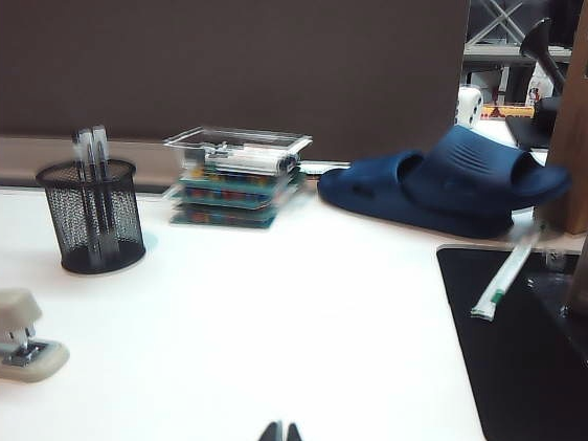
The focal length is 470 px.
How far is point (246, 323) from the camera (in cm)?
40.9
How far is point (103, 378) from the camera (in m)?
0.346
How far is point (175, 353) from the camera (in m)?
0.371
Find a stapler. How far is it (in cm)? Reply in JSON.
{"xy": [22, 358], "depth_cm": 35.0}
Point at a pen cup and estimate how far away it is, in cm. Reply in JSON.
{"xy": [94, 208], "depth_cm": 46.0}
